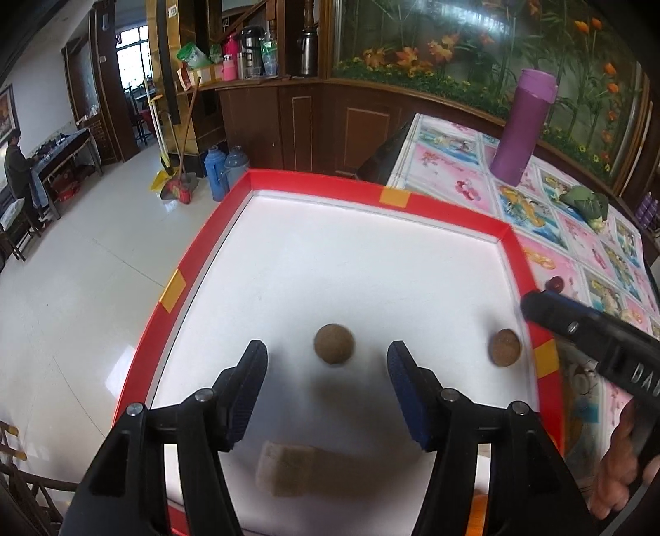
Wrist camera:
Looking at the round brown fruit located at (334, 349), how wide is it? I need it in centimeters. 2.4 cm
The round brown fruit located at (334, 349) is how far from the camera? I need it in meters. 0.137 m
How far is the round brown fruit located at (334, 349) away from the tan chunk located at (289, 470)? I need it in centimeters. 7.0 cm
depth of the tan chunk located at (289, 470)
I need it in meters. 0.087 m
